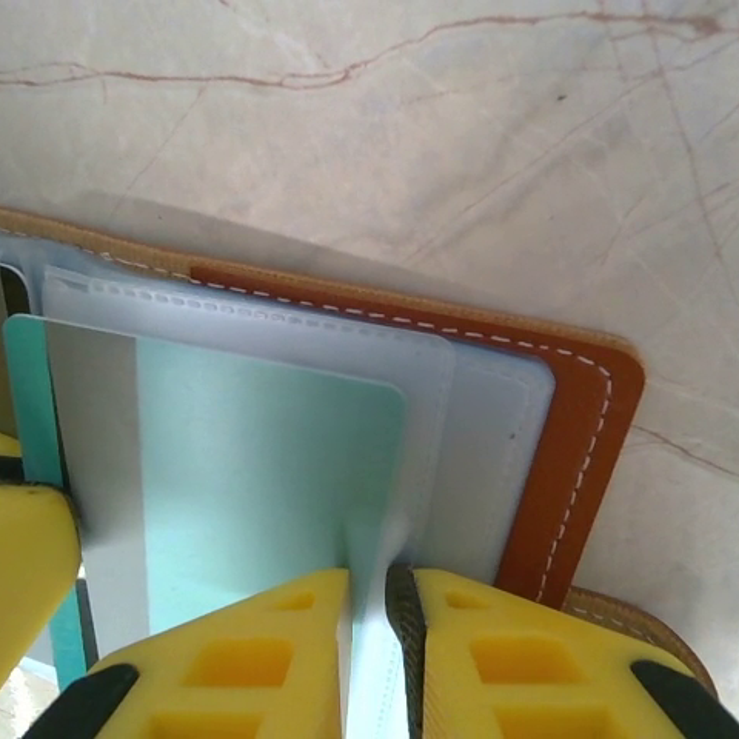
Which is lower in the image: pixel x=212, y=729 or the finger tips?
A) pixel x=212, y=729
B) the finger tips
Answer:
A
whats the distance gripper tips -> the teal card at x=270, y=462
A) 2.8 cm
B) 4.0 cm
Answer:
A
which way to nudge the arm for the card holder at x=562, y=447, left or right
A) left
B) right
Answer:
B
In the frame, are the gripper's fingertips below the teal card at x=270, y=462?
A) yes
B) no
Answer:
A
